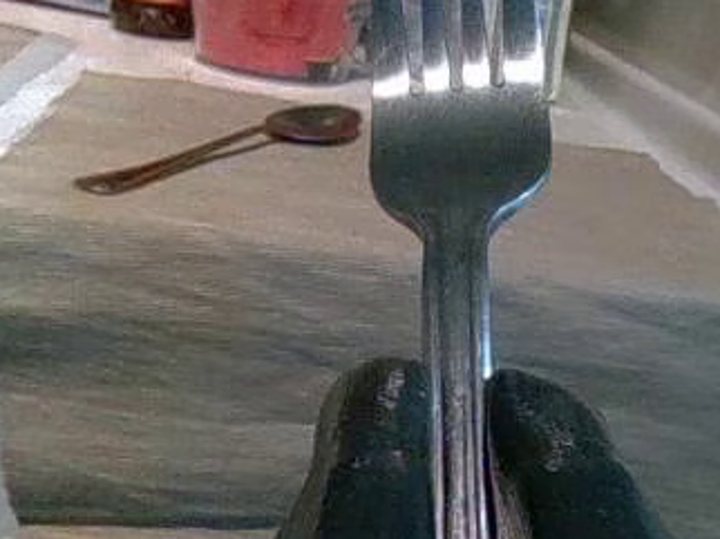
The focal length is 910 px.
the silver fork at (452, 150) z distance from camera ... 12.2 cm
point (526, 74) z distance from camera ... 12.6 cm
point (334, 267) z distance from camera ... 32.8 cm
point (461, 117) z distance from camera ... 12.4 cm
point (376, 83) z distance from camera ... 12.9 cm
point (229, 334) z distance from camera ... 33.3 cm
